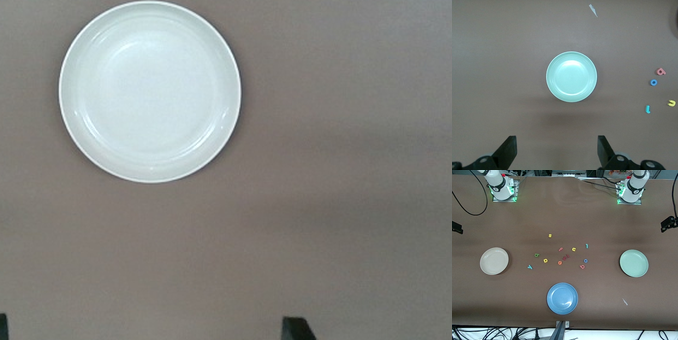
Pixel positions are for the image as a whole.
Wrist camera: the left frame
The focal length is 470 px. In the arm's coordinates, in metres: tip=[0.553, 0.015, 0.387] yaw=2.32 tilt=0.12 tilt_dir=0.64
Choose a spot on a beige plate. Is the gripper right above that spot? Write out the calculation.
Beige plate: pixel (150, 93)
Where the gripper would land: (171, 131)
Gap right in the image ≈ -0.022 m
Gap up in the image ≈ 0.044 m
Image right, in the arm's axes = (cos(yaw), sin(yaw)) = (cos(2.32), sin(2.32)) = (-0.681, 0.732)
Image up, in the arm's axes = (-sin(yaw), cos(yaw)) = (-0.732, -0.681)
Move = gap right × image right + gap up × image up = -0.022 × (-0.681, 0.732) + 0.044 × (-0.732, -0.681) = (-0.017, -0.046) m
New position = tip + move = (0.553, 0.015) + (-0.017, -0.046) = (0.536, -0.031) m
Distance to move = √((-0.017)² + (-0.046)²) = 0.049 m
Lined up (within 0.02 m)? 0.049 ≥ 0.02, so no
